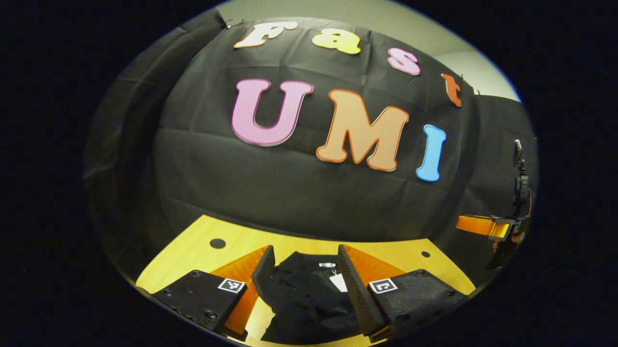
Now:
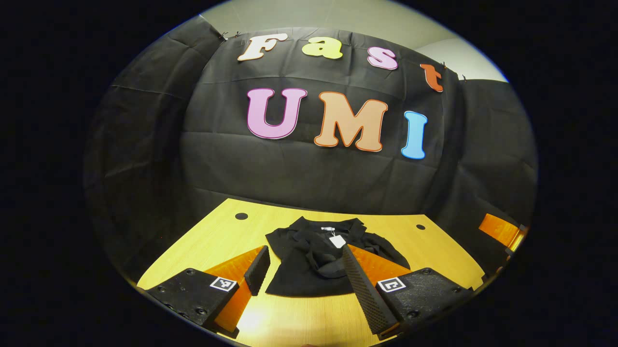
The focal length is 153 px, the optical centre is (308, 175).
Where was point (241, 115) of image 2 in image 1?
[225, 112]
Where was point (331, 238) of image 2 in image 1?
[332, 277]
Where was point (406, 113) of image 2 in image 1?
[426, 128]
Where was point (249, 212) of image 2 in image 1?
[228, 237]
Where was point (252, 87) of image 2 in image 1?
[244, 78]
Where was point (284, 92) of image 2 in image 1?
[283, 86]
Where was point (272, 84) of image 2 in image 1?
[269, 75]
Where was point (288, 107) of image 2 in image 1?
[287, 105]
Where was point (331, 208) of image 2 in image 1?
[329, 234]
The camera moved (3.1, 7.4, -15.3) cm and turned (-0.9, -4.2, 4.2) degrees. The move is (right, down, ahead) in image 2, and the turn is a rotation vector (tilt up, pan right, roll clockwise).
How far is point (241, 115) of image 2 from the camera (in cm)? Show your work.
Match in image 1: (225, 112)
Lens distortion: too large to triangulate
Depth by eye ≈ 63.7 cm
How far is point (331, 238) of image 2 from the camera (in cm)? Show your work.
Match in image 1: (332, 277)
Lens distortion: too large to triangulate
Depth by eye ≈ 45.7 cm
